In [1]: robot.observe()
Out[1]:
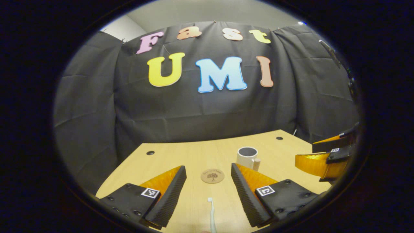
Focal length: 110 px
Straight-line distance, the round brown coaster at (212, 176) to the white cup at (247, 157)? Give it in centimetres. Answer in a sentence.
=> Measured in 3D, the distance from the round brown coaster at (212, 176) to the white cup at (247, 157) is 16.7 centimetres.
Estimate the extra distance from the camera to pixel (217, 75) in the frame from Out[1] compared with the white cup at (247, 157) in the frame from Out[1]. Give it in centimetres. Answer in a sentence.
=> Subtracting the depth of the white cup at (247, 157) in the frame from Out[1] from that of pixel (217, 75) in the frame from Out[1] gives 39.7 centimetres.
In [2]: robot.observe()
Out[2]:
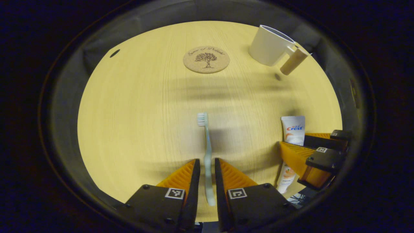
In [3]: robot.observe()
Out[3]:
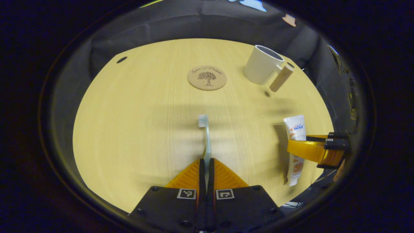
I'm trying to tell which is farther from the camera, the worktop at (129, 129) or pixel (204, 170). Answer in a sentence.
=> Between the worktop at (129, 129) and pixel (204, 170), the more distant from the lens is the worktop at (129, 129).
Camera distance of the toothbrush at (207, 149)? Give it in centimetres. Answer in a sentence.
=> The toothbrush at (207, 149) lies at roughly 14.7 centimetres from the camera.
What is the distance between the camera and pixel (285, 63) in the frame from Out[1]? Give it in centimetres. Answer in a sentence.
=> Pixel (285, 63) in the frame from Out[1] is at a depth of 66.4 centimetres.
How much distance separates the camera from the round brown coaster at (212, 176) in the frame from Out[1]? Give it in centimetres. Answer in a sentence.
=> The round brown coaster at (212, 176) in the frame from Out[1] lies at roughly 36.5 centimetres from the camera.
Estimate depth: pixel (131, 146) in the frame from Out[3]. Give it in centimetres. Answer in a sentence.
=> The depth of pixel (131, 146) in the frame from Out[3] is 14.4 centimetres.
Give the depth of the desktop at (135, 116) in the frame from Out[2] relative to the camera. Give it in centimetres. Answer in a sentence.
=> The distance from the camera to the desktop at (135, 116) in the frame from Out[2] comes out to 14.8 centimetres.
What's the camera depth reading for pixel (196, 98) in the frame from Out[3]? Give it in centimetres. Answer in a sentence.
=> The photo places pixel (196, 98) in the frame from Out[3] at a depth of 19.5 centimetres.
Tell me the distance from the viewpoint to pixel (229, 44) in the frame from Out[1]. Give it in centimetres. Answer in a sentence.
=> The camera is separated from pixel (229, 44) in the frame from Out[1] by 68.8 centimetres.
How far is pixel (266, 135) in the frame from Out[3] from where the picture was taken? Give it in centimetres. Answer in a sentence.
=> The distance from the camera to pixel (266, 135) in the frame from Out[3] is 17.8 centimetres.
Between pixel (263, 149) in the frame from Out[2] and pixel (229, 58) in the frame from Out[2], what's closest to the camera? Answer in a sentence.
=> Weighing pixel (263, 149) in the frame from Out[2] against pixel (229, 58) in the frame from Out[2] for camera distance, the nearer is pixel (263, 149) in the frame from Out[2].
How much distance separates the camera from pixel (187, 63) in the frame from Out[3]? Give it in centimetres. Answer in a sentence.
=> The range from the camera to pixel (187, 63) in the frame from Out[3] is 24.0 centimetres.
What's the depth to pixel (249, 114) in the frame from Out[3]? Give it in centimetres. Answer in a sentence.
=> Pixel (249, 114) in the frame from Out[3] has a depth from the camera of 19.3 centimetres.
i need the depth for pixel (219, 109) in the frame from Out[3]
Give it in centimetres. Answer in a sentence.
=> The distance between the lens and pixel (219, 109) in the frame from Out[3] is 19.1 centimetres.
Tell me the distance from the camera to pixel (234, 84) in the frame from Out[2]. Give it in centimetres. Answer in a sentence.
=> The camera is separated from pixel (234, 84) in the frame from Out[2] by 16.0 centimetres.
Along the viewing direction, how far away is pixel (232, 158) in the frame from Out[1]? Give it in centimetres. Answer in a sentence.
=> The camera sees pixel (232, 158) in the frame from Out[1] at a depth of 49.3 centimetres.
